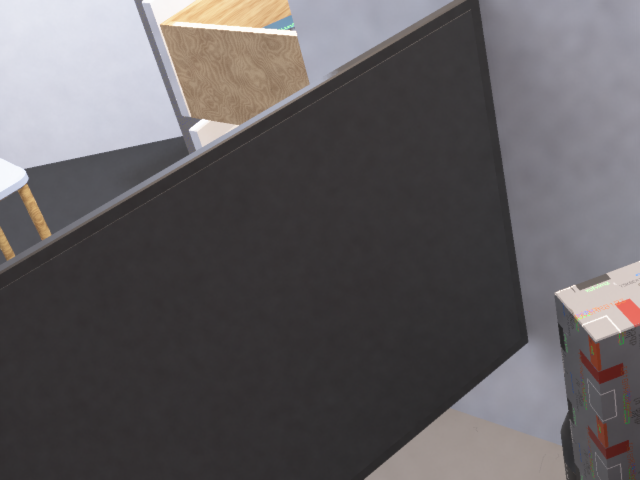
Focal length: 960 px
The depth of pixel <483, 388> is 0.946 m.
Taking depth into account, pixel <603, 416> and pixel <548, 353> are 0.248 m apart.
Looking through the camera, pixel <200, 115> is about 0.991 m away.
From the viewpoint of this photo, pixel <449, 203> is 0.729 m away.
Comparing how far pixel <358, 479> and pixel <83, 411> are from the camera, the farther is pixel <358, 479>.
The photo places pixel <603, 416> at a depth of 0.613 m.
